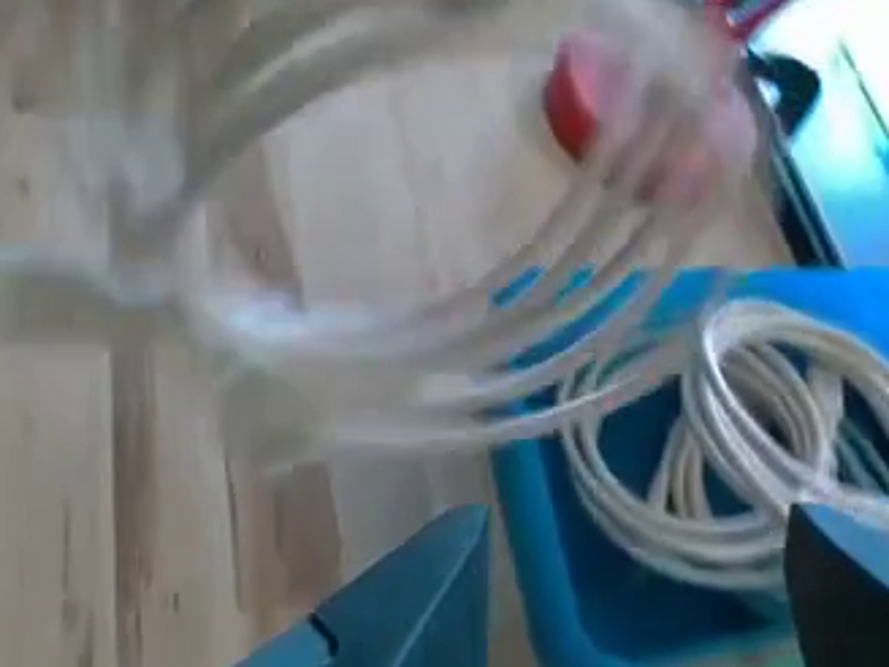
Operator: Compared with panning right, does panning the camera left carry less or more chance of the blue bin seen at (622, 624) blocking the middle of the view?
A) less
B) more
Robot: A
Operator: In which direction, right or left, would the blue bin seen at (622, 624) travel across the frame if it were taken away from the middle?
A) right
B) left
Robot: A
